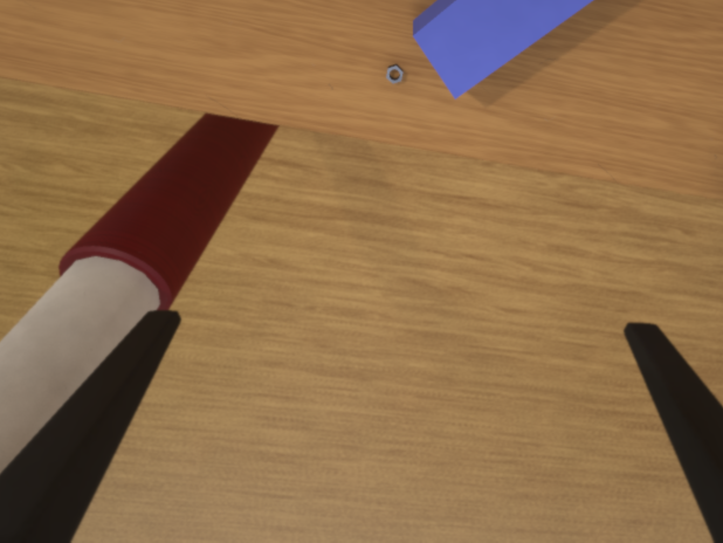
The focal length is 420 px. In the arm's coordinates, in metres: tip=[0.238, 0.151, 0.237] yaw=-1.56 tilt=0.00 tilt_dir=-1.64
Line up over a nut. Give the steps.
Nut: at (392, 78)
Where the gripper would land: (408, 61)
Offset right in the image ≈ -0.010 m
Offset up in the image ≈ -0.010 m
Image right, in the arm's axes = (cos(yaw), sin(yaw)) = (cos(-1.56), sin(-1.56)) = (0.011, -1.000)
Image up, in the arm's axes = (-sin(yaw), cos(yaw)) = (1.000, 0.011)
Move = offset right × image right + offset up × image up = -0.010 × (0.011, -1.000) + (-0.010) × (1.000, 0.011) = (-0.010, 0.010) m
New position = tip + move = (0.238, 0.151) + (-0.010, 0.010) = (0.228, 0.161) m
Length of the move = √((-0.010)² + 0.010²) = 0.014 m
Already lined up (within 0.02 m)? 0.014 < 0.02, so yes
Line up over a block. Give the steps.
Block: at (494, 23)
Where the gripper would land: (408, 61)
Offset right in the image ≈ 0.042 m
Offset up in the image ≈ 0.029 m
Image right, in the arm's axes = (cos(yaw), sin(yaw)) = (cos(-1.56), sin(-1.56)) = (0.011, -1.000)
Image up, in the arm's axes = (-sin(yaw), cos(yaw)) = (1.000, 0.011)
Move = offset right × image right + offset up × image up = 0.042 × (0.011, -1.000) + 0.029 × (1.000, 0.011) = (0.029, -0.042) m
New position = tip + move = (0.238, 0.151) + (0.029, -0.042) = (0.267, 0.109) m
Length of the move = √(0.029² + (-0.042)²) = 0.051 m
Already lined up (within 0.02 m)? 0.051 ≥ 0.02, so no
